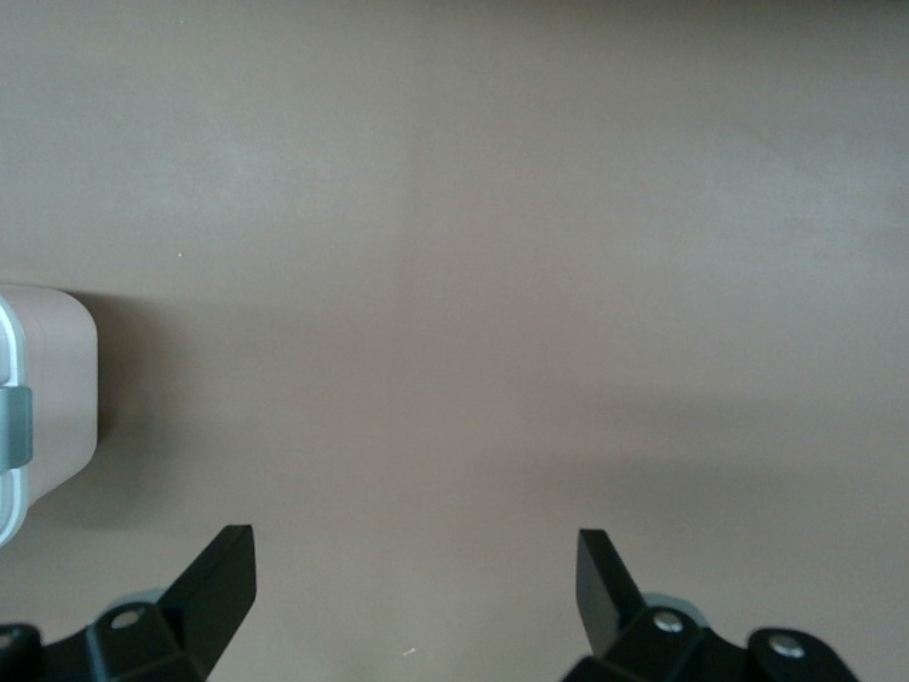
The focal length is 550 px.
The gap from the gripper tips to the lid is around 16 inches.
